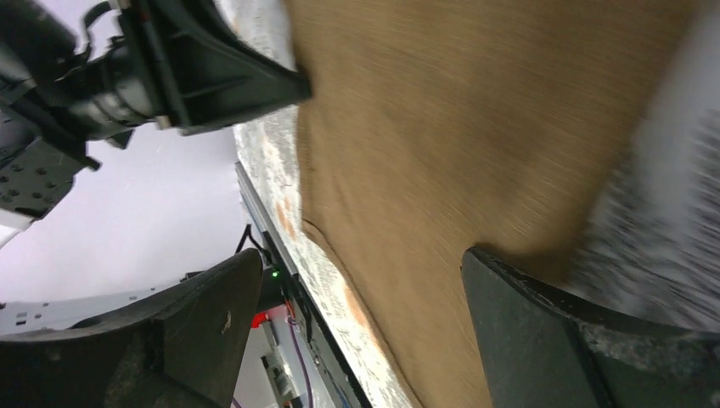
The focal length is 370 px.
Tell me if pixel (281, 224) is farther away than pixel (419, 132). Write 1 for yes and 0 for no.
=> 1
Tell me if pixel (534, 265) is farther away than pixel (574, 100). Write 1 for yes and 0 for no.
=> 1
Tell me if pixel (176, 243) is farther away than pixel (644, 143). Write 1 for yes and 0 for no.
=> 1
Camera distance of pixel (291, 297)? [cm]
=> Around 54.3 cm.
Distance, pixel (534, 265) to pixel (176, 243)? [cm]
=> Around 81.7 cm.
